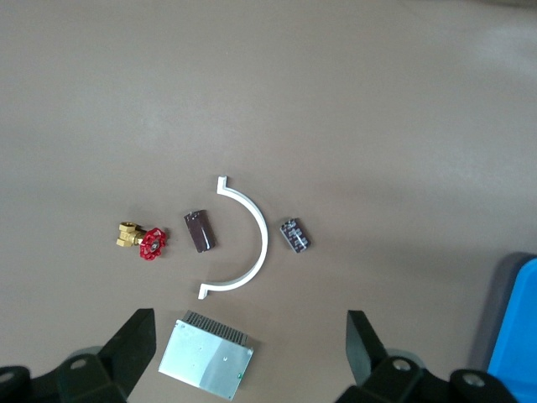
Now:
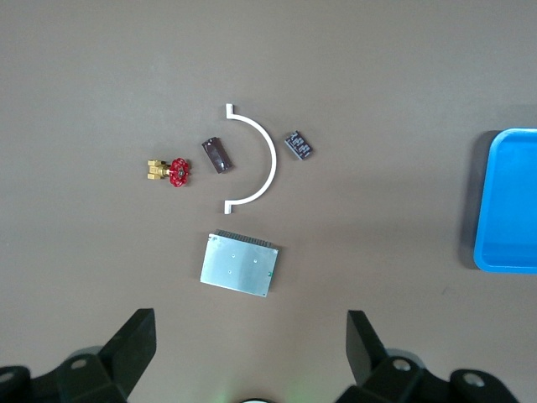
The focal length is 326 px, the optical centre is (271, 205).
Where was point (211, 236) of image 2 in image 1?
[178, 322]
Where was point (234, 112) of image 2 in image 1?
[227, 185]
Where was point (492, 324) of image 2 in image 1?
out of view
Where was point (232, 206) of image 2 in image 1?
[209, 292]
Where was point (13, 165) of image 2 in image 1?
out of view
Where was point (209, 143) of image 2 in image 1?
[193, 217]
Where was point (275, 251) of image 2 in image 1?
[250, 351]
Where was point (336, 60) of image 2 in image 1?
[354, 145]
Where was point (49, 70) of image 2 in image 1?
[26, 105]
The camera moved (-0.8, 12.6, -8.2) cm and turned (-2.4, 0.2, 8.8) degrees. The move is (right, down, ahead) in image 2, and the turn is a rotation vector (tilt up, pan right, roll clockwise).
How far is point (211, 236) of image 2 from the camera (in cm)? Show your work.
Match in image 1: (178, 322)
Lens distortion: small
Without the rotation = (178, 322) rotated by (2.4, -0.2, -8.8) degrees = (196, 320)
Parallax in y = 320 - 236 = 84 px
Pixels from centre = 320 - 205 = 115 px
Depth = (focal length * move down - pixels from centre * move ahead) / parallax = (326 * 12.6 - 115 * (-8.2)) / 84 = (4107.6 - (-943)) / 84 = 5050.6 / 84 = 60.1 cm
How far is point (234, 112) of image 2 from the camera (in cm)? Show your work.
Match in image 1: (227, 185)
Lens distortion: small
Without the rotation = (227, 185) rotated by (2.4, -0.2, -8.8) degrees = (222, 178)
Parallax in y = 178 - 112 = 66 px
Pixels from centre = 178 - 205 = -27 px
Depth = (focal length * move down - pixels from centre * move ahead) / parallax = (326 * 12.6 - (-27) * (-8.2)) / 66 = (4107.6 - 221.4) / 66 = 3886.2 / 66 = 58.9 cm
